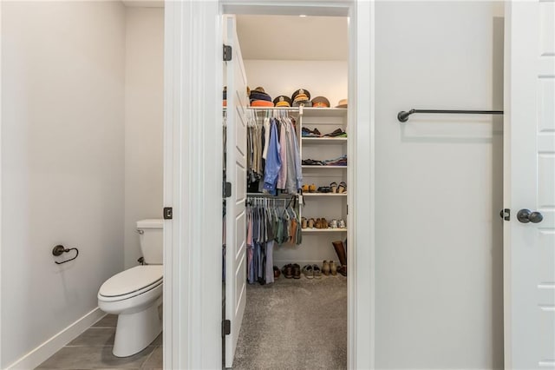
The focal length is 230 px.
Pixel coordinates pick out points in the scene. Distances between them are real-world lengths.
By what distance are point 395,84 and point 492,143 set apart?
57cm

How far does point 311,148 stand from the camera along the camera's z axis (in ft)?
9.75

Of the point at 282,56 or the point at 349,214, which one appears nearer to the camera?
the point at 349,214

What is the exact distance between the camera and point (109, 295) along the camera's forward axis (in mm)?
1357

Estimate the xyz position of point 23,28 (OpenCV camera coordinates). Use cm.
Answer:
(-146, -90, 135)

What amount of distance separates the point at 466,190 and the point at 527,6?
857mm

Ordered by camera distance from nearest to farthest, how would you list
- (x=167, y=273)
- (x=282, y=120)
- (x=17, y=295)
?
(x=167, y=273) < (x=17, y=295) < (x=282, y=120)

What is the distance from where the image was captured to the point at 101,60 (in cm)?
193

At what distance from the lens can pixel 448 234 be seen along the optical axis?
1.17 m

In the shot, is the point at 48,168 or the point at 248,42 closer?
the point at 48,168

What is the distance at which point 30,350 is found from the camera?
52.8 inches

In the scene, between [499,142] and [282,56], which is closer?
[499,142]

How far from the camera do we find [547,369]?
1.06 metres

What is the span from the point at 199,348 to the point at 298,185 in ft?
5.54

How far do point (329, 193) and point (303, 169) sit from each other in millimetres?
442

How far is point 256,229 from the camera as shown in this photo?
2461mm

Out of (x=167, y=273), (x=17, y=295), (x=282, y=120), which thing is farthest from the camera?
(x=282, y=120)

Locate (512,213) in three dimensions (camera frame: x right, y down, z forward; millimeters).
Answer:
(1075, 129, 1065)

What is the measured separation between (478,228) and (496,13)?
1077 millimetres

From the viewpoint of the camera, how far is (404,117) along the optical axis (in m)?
1.12

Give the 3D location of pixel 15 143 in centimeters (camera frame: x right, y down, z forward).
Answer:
(-147, -23, 131)

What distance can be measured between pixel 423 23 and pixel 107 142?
94.4 inches

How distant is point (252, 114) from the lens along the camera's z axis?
249 centimetres
